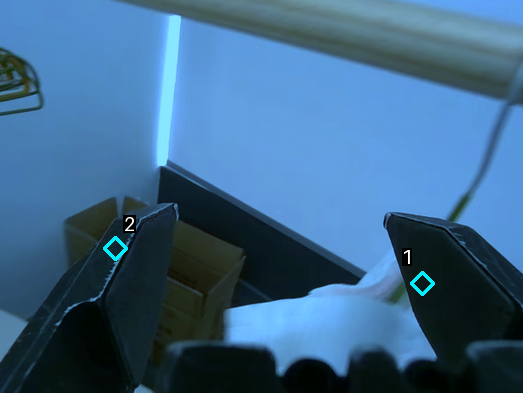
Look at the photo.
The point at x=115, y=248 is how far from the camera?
6.9 cm
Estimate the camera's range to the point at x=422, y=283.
8.7 cm
